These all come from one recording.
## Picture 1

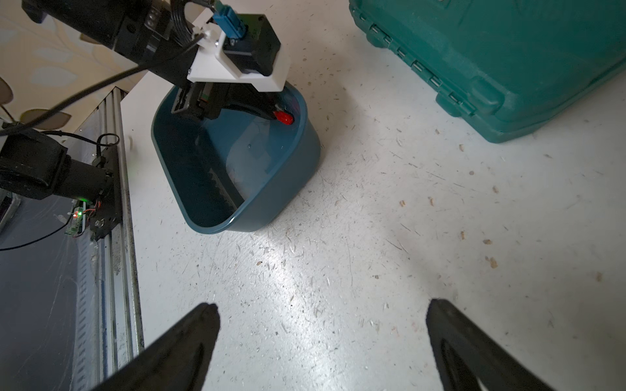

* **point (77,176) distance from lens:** 37.7 cm
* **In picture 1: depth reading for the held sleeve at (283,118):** 26.0 cm
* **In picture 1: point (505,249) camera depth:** 16.4 cm
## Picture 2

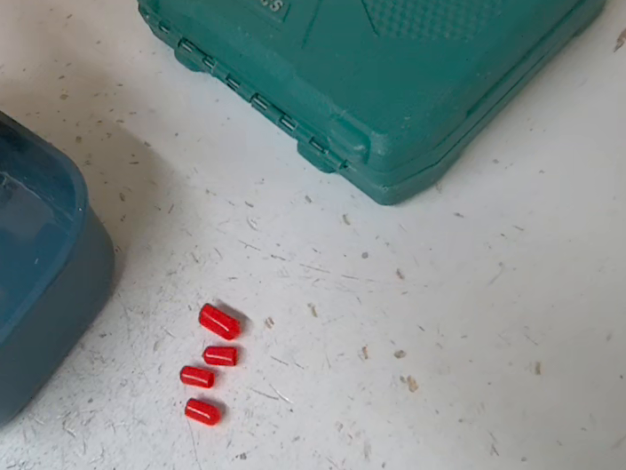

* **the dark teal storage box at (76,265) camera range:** 29.4 cm
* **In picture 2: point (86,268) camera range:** 30.4 cm
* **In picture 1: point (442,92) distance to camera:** 19.1 cm
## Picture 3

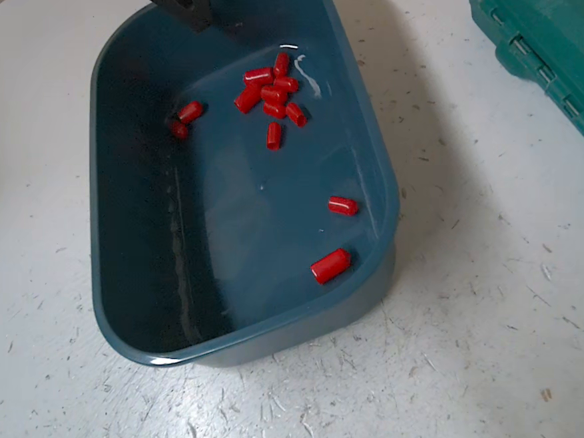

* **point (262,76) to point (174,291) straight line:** 16.2 cm
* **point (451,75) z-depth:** 30.0 cm
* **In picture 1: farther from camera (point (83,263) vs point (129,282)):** point (83,263)
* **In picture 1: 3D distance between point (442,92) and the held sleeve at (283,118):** 16.4 cm
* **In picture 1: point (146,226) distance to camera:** 34.6 cm
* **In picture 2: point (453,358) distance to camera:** 30.0 cm
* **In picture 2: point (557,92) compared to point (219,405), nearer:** point (219,405)
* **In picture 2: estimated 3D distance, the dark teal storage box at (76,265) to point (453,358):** 19.2 cm
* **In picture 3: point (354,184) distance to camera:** 28.9 cm
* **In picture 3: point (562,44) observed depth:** 22.9 cm
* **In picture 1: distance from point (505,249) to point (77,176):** 59.8 cm
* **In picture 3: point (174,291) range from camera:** 29.2 cm
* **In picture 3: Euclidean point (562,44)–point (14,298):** 39.1 cm
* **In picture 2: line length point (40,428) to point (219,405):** 10.4 cm
